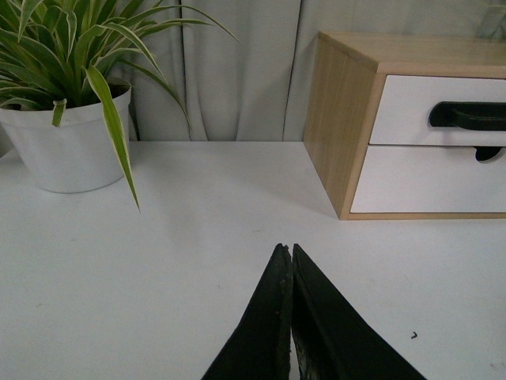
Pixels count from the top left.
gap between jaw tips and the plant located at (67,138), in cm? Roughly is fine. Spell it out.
forty centimetres
